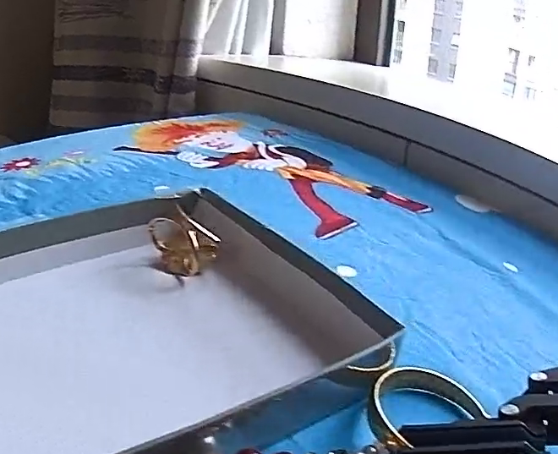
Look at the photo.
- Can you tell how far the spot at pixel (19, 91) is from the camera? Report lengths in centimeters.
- About 111.9cm.
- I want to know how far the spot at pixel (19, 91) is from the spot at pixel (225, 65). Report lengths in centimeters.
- About 62.9cm.
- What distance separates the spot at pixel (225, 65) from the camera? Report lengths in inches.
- About 30.7in.
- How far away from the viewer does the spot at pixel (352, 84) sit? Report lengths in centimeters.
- About 65.3cm.
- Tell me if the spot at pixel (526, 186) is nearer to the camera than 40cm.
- No.
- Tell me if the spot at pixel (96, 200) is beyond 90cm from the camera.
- No.
